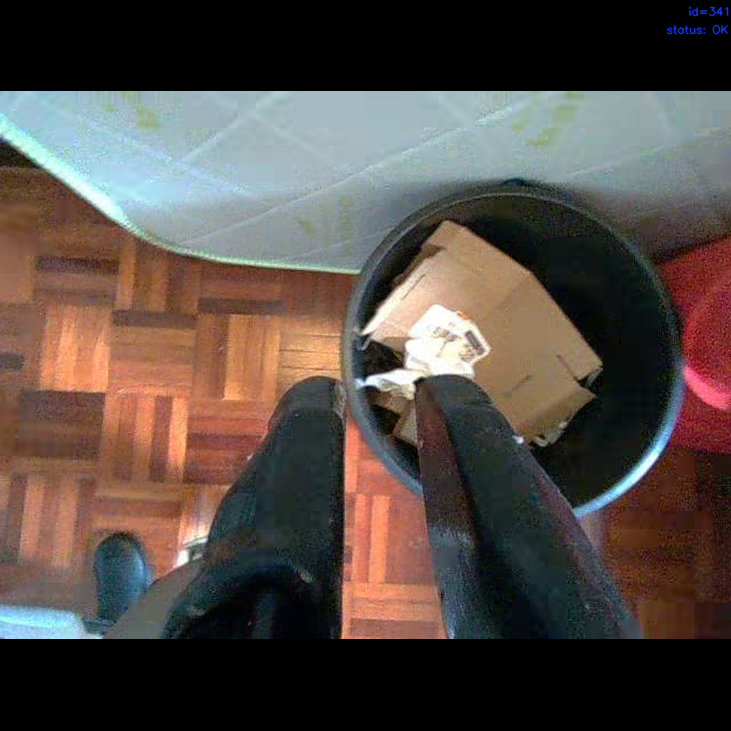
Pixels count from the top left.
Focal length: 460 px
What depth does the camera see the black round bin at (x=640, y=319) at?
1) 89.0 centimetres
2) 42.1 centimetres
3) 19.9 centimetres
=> 2)
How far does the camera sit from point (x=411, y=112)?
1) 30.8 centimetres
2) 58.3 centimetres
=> 1)
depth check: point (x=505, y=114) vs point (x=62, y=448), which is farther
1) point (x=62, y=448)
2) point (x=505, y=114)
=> 1)
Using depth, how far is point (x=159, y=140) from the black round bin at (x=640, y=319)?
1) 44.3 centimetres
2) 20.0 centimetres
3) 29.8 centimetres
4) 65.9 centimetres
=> 1)
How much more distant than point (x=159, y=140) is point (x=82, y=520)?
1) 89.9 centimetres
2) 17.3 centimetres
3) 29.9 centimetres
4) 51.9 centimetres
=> 3)
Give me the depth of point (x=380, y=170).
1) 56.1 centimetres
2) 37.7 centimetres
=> 2)
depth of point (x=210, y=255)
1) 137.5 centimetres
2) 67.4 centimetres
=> 2)
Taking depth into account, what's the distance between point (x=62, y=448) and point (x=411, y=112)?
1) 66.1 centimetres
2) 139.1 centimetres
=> 1)
